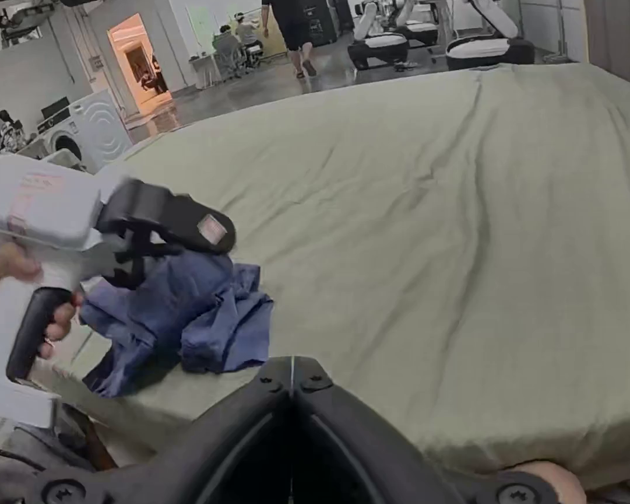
Estimate how far from the lens the point at <194, 21> is.
Options: 1050 centimetres | 586 centimetres | 328 centimetres
Answer: 586 centimetres
The point at <128, 273> — depth?
Options: 57 centimetres | 27 centimetres
Answer: 27 centimetres
So how far is the point at <194, 21> from the point at <463, 269>?
Options: 1689 centimetres | 809 centimetres
Answer: 809 centimetres
closest to cam between the point at <501, 446> and the point at <81, 70>?
Options: the point at <81, 70> | the point at <501, 446>
Answer: the point at <501, 446>
I'd like the distance from the camera to the point at <463, 269>.
Options: 22 centimetres | 32 centimetres
Answer: 32 centimetres
Identify the one closer to the camera: the point at <357, 161> or the point at <542, 262>.
Options: the point at <357, 161> | the point at <542, 262>
Answer: the point at <542, 262>
Distance, the point at <357, 161> to the point at <81, 70>?
Options: 835 centimetres | 1448 centimetres | 482 centimetres | 2509 centimetres
Answer: 835 centimetres
